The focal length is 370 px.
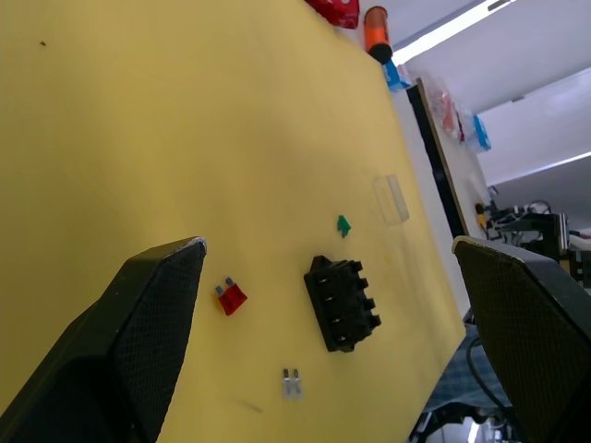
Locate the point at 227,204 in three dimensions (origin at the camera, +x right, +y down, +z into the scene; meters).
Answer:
(-0.042, -0.009, 0.232)

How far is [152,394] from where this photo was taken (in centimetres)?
6.8

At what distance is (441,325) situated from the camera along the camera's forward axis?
49.9 centimetres

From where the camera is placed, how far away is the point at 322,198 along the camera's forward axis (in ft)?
1.10

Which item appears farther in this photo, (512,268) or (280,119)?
(280,119)

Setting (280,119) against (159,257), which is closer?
(159,257)

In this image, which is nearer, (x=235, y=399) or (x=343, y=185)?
(x=235, y=399)

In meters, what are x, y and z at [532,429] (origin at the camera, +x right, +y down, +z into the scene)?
(0.045, 0.040, 0.067)

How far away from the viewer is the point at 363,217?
0.40 meters

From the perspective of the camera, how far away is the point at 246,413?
191 mm

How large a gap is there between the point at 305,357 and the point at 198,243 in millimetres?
177

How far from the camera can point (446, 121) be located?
121.2 cm

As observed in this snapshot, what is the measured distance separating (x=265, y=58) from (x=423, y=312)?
0.35 m

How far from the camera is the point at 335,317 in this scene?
0.900ft

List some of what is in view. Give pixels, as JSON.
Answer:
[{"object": "clear cover", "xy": [391, 198]}]

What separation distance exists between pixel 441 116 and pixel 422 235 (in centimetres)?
79.6

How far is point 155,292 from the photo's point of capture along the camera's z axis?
70 mm
